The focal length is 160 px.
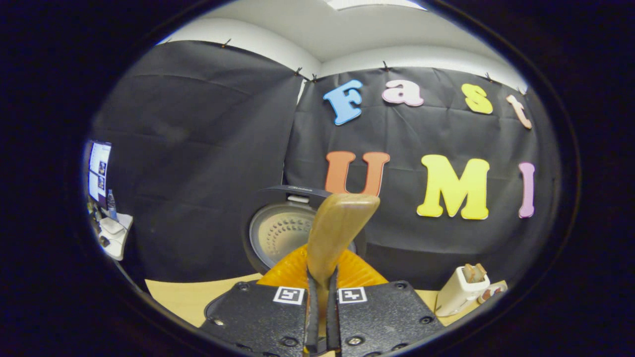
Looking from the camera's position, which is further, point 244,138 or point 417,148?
point 244,138

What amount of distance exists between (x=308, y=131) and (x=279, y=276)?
3.073ft

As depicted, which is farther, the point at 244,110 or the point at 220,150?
the point at 244,110

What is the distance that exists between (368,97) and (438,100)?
16.62 inches

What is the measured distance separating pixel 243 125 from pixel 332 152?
1.665ft

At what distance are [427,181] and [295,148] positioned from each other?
29.08 inches

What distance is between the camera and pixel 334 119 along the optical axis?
869mm

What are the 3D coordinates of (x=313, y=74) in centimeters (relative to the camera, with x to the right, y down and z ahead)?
(-4.1, -107.1, 111.2)

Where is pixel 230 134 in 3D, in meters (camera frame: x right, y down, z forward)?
(-0.446, -0.275, 0.691)

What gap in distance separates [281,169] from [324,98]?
0.616 meters

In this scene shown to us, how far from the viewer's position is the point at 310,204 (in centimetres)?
22.2

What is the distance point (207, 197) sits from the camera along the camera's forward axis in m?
0.610

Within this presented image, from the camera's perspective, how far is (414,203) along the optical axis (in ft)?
1.855

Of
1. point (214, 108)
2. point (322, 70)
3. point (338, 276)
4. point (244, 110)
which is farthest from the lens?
point (322, 70)

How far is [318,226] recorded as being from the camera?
3.50 inches

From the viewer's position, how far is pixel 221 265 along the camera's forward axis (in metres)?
0.599

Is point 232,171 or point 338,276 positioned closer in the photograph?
point 338,276

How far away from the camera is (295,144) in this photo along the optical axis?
936 mm

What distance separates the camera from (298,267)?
0.100 m

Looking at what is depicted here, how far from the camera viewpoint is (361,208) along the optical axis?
0.083 metres

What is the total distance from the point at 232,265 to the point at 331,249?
33.32 inches

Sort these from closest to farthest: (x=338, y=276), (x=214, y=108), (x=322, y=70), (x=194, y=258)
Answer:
(x=338, y=276) → (x=194, y=258) → (x=214, y=108) → (x=322, y=70)

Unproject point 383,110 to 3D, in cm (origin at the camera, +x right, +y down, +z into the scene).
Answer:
(34.9, -43.7, 73.3)
